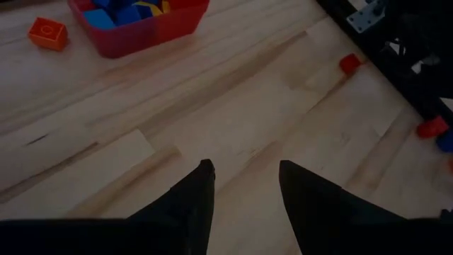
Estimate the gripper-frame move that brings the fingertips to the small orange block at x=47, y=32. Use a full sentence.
From the current fingertip position, the small orange block at x=47, y=32 is reached by moving 0.251 m to the left, 0.073 m up and 0.229 m forward.

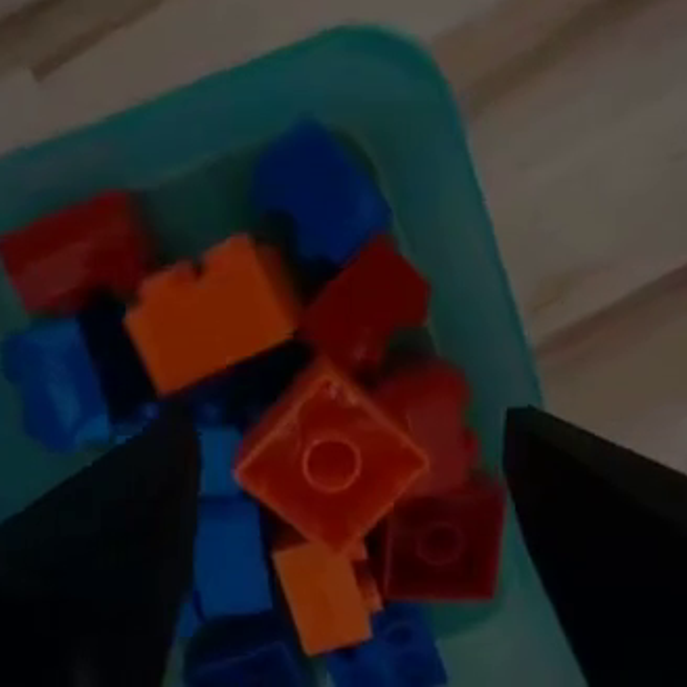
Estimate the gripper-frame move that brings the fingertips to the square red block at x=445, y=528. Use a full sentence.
From the current fingertip position, the square red block at x=445, y=528 is reached by moving 0.030 m to the right, 0.062 m down and 0.058 m forward.

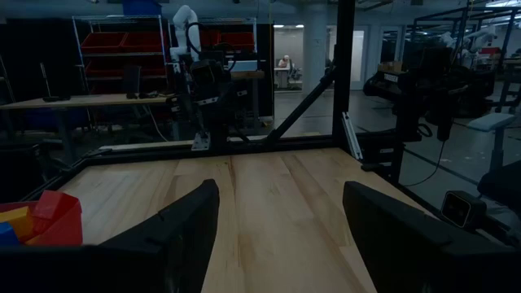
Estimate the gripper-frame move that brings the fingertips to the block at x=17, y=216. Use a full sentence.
From the current fingertip position, the block at x=17, y=216 is reached by moving 0.344 m to the left, 0.153 m down and 0.205 m forward.

